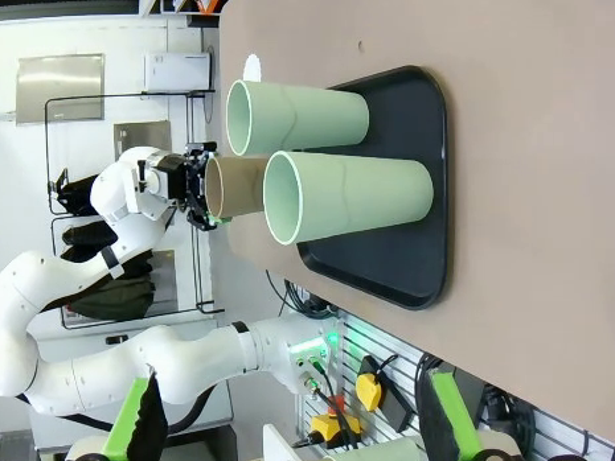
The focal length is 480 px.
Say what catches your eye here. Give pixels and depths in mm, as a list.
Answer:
- white coaster [253,65]: 900 mm

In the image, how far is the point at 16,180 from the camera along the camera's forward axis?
11.824 feet

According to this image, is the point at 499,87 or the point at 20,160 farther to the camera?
the point at 20,160

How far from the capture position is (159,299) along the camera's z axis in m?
3.981

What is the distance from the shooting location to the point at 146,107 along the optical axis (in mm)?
3893

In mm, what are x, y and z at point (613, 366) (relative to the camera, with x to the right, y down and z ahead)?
(237, 101, 307)

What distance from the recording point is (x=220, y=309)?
13.545 ft

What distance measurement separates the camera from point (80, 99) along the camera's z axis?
3.704 meters

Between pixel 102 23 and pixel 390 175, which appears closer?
pixel 390 175

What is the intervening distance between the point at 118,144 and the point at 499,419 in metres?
3.938

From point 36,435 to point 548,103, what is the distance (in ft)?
15.573

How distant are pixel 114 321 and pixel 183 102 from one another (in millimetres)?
2000

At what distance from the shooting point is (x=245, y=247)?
1038 mm

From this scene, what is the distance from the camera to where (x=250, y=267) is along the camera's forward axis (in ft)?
11.162

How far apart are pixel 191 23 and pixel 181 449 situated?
4419 millimetres

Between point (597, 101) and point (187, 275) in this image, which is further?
point (187, 275)

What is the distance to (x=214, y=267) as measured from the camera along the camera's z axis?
4.169 meters

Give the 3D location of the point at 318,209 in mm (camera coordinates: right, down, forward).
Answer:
(9, -18, 415)
